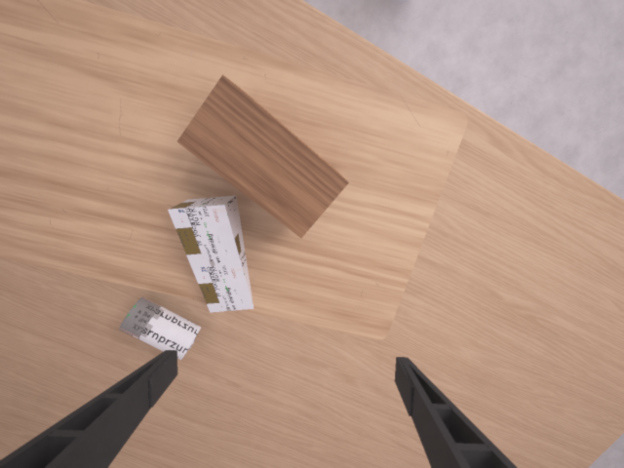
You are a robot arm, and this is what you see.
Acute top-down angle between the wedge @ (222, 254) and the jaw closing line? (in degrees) About 84 degrees
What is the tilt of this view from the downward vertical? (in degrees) About 17 degrees
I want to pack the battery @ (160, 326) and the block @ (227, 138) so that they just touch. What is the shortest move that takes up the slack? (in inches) About 5.6 inches
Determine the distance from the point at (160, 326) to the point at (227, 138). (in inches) About 7.1 inches
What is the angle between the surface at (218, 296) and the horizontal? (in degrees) About 20 degrees
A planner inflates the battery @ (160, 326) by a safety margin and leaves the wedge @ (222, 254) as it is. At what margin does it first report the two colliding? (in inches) About 0.6 inches
